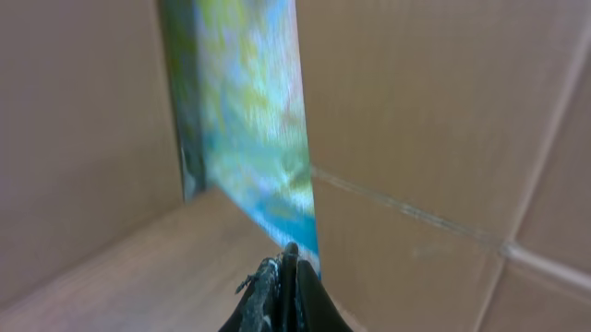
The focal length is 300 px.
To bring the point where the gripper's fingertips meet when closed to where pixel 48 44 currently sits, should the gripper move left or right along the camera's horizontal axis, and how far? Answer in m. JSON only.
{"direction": "left", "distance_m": 0.239}

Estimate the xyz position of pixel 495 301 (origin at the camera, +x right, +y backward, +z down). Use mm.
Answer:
(180, -263, 122)

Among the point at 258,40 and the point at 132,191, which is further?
the point at 132,191

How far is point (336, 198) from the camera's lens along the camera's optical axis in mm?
355

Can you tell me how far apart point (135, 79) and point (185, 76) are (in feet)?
0.340

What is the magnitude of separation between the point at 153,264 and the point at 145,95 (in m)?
0.261

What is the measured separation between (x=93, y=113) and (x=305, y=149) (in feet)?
0.843

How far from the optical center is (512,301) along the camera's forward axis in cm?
25.1

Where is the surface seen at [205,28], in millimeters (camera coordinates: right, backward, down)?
(-117, -397, -182)

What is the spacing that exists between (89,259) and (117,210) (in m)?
0.089

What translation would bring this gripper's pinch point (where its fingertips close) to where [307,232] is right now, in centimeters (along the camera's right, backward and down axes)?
(2.2, -35.5, 6.8)

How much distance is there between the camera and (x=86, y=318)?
16.06 inches

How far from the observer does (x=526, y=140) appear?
190 millimetres

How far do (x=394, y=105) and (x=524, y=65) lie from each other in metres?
0.088

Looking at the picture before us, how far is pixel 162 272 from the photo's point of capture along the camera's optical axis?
46.2 cm

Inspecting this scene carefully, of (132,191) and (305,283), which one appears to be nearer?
(305,283)

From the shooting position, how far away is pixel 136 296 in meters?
0.434

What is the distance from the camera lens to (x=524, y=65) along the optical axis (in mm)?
174

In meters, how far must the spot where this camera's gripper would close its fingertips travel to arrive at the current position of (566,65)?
0.187

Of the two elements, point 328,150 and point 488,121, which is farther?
point 328,150

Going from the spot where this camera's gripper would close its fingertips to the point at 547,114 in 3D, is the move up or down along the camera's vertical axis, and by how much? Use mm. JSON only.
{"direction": "up", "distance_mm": 65}

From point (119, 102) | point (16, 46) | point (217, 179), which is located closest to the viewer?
point (16, 46)

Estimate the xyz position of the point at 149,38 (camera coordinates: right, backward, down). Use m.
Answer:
(-0.178, -0.367, -0.156)

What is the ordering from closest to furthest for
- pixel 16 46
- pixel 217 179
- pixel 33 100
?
pixel 16 46
pixel 33 100
pixel 217 179

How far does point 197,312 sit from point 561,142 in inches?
17.75

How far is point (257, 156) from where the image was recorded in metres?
0.449

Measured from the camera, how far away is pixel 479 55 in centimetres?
18.8
